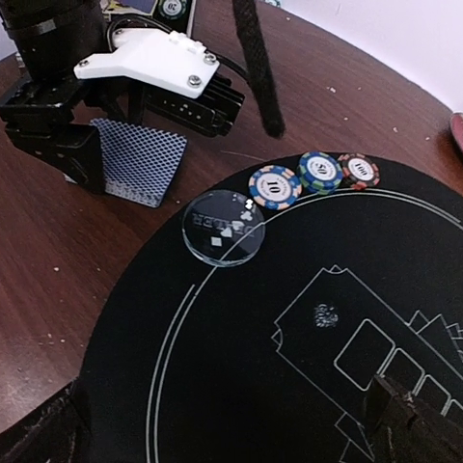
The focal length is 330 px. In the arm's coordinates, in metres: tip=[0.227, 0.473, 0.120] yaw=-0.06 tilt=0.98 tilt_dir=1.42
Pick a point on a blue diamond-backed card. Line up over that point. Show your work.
Blue diamond-backed card: at (142, 156)
Going straight down, the gripper lands at: (210, 408)
Offset right in the picture: about -0.057 m
Offset up in the picture: about 0.180 m
Picture right, in the arm's axes = (cos(yaw), sin(yaw)) = (cos(-0.06), sin(-0.06)) = (0.998, -0.060)
Picture up, in the arm's axes = (-sin(yaw), cos(yaw)) = (0.060, 0.998)
Move = offset right * picture right + offset up * picture up = -0.057 * (0.998, -0.060) + 0.180 * (0.060, 0.998) = (-0.046, 0.183) m
Goal = tip + move = (0.227, 0.473) + (-0.046, 0.183) = (0.181, 0.656) m
Length of the move = sqrt((-0.046)^2 + 0.183^2) = 0.189 m
Lined up already (within 0.02 m)? 0.189 >= 0.02, so no
